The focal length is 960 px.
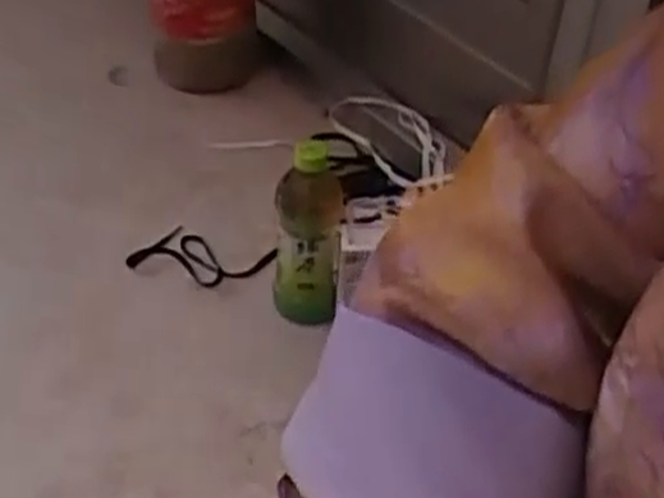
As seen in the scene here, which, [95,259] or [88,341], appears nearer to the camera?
[88,341]

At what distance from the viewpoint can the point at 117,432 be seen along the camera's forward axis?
0.978m

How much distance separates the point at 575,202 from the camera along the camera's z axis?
0.274 m

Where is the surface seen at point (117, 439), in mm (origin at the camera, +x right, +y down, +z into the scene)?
(-216, 192, 964)

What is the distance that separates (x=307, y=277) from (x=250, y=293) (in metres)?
0.124

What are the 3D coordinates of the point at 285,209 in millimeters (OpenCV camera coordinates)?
(-48, -41, 999)

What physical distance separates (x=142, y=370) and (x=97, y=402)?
6.7 cm

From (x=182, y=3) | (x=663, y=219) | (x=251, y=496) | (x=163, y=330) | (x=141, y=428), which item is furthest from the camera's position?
(x=182, y=3)

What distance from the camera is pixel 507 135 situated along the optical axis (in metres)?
0.291

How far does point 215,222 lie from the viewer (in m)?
1.221

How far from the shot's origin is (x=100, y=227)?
1173 mm

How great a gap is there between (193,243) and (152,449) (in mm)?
298

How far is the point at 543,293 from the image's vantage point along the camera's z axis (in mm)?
274

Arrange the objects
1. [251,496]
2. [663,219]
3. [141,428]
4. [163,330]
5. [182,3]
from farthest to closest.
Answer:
[182,3] > [163,330] > [141,428] > [251,496] > [663,219]

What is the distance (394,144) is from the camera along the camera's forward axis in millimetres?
1380

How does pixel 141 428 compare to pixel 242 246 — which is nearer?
pixel 141 428

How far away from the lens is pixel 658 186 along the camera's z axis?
263 mm

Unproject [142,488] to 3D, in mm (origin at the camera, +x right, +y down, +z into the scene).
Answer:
(-180, 227, 911)

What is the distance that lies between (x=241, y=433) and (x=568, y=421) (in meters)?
0.739

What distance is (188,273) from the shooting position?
114.1 centimetres

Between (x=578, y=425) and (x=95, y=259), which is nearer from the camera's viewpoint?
(x=578, y=425)

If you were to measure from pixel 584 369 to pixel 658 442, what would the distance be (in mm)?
31

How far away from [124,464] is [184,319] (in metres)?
0.210
